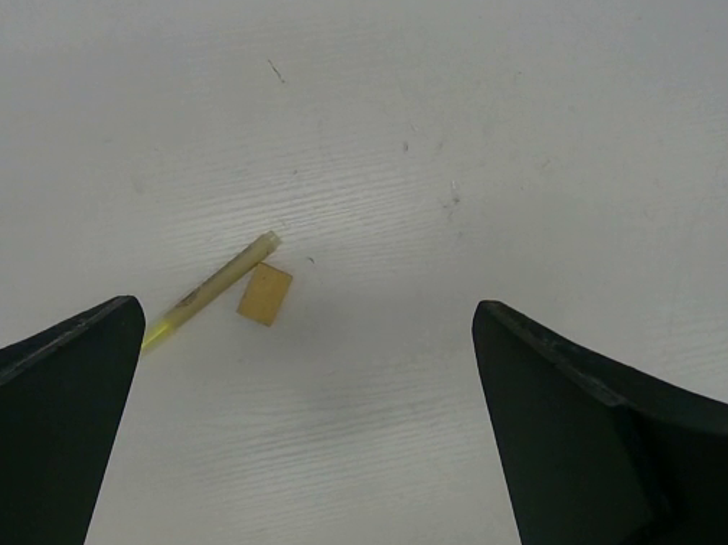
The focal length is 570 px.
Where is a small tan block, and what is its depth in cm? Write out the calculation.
Position in the image: (264, 294)
Endpoints: (253, 319), (276, 268)
Size in the image = √((276 − 253)² + (319 − 268)²) = 56 px
Actual size ≈ 3.3 cm
Depth = focal length × actual size ÷ size in the image = 570 × 3.3 ÷ 56 = 33.6 cm
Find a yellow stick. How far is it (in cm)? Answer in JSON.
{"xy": [208, 294], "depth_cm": 33.0}
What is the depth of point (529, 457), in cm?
11.0
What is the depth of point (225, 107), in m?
0.339
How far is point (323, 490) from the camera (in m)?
0.339
